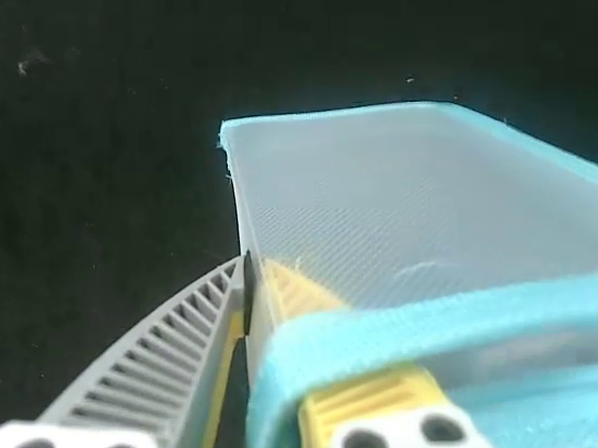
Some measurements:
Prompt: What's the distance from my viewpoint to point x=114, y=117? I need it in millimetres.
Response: 286 millimetres

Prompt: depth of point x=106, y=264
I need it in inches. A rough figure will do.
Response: 10 inches

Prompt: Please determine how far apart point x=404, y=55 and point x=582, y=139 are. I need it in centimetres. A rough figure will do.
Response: 11 centimetres

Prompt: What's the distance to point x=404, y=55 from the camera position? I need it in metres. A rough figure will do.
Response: 0.30 metres

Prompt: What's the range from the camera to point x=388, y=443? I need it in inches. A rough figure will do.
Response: 3 inches

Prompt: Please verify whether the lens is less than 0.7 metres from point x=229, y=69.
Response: yes

